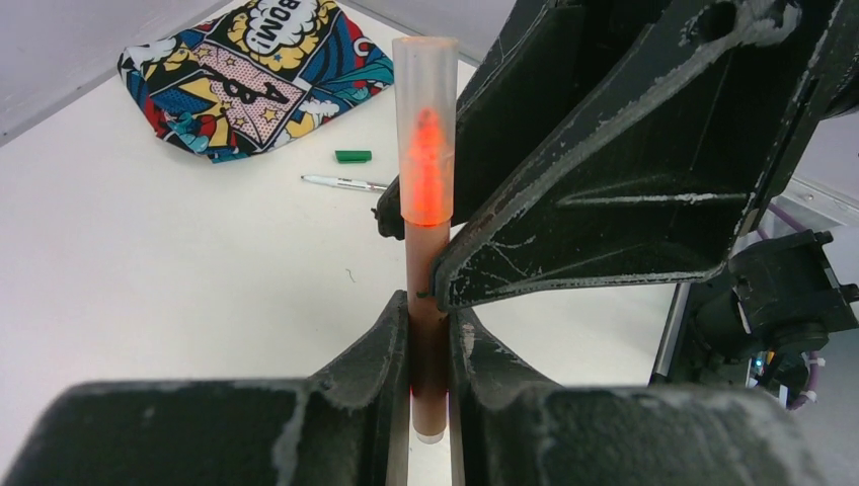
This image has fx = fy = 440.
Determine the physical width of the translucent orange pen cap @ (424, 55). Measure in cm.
1.2 cm
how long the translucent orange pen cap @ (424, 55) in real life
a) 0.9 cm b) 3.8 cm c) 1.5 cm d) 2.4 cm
b
